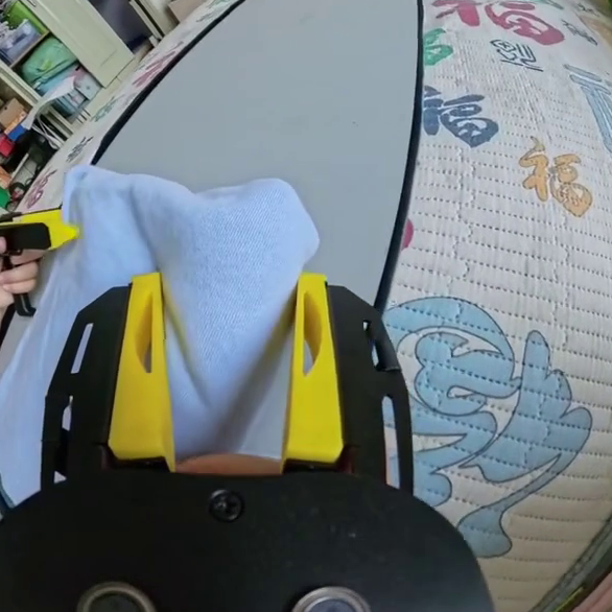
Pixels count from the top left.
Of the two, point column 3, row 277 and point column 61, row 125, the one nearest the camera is point column 3, row 277.
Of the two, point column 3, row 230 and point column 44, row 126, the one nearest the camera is point column 3, row 230.
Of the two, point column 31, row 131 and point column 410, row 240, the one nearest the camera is point column 410, row 240.
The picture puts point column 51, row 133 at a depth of 1.47 metres.
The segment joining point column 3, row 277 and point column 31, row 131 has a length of 2.54 metres.
